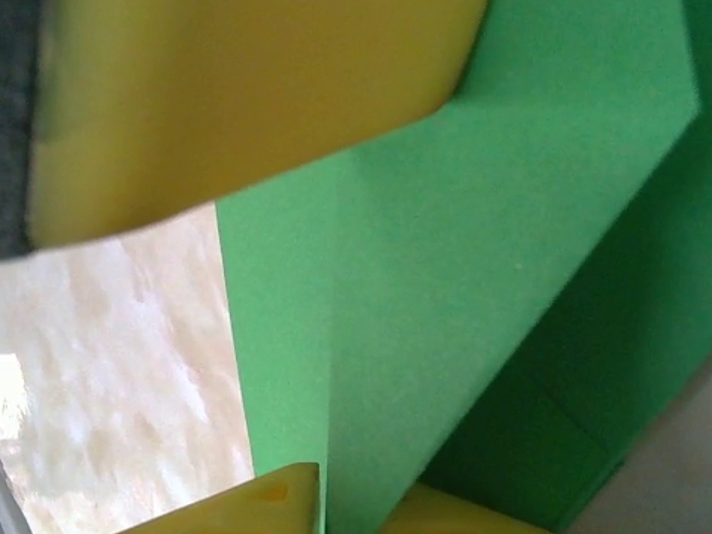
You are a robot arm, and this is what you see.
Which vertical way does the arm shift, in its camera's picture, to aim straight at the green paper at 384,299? Up.
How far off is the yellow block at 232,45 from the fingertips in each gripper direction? Left 0.01m / up 0.07m / back 0.04m.
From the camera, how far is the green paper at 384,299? 0.06m.
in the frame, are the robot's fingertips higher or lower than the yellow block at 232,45 Lower.
